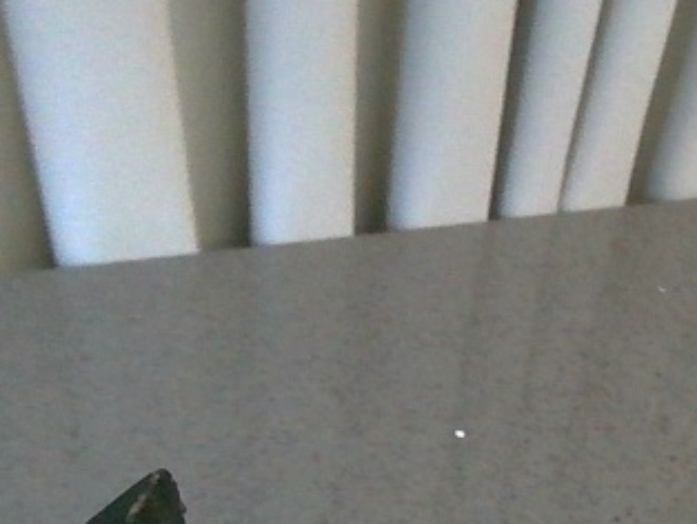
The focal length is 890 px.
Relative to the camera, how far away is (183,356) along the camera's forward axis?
53.6cm

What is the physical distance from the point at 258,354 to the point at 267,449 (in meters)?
0.08

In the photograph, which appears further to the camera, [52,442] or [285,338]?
[285,338]

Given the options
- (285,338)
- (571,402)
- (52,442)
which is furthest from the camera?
(285,338)

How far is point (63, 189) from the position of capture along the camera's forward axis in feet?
1.90

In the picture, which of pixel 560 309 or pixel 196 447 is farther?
pixel 560 309

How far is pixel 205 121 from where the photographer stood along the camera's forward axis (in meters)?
0.59

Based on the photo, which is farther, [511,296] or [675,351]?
[511,296]

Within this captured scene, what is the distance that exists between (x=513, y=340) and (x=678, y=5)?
286mm

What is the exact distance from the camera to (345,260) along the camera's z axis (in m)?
0.63

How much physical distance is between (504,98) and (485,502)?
303 mm

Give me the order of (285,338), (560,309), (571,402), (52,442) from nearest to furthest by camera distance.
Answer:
(52,442), (571,402), (285,338), (560,309)

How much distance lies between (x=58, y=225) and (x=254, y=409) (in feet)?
0.65

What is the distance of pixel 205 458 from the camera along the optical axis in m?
0.47

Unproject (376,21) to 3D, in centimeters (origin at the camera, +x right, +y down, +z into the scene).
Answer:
(1.9, -15.2, 57.0)

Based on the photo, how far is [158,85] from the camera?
54.5 cm

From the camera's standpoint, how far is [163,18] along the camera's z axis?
0.52m

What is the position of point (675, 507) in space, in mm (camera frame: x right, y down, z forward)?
(172, 129, 444)

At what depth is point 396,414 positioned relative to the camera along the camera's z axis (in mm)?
501

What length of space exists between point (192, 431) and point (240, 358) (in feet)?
0.22

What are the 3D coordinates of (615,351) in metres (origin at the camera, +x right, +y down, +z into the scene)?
(0.173, 0.058, 0.557)

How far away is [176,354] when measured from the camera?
537 mm

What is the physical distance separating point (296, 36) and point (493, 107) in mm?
150
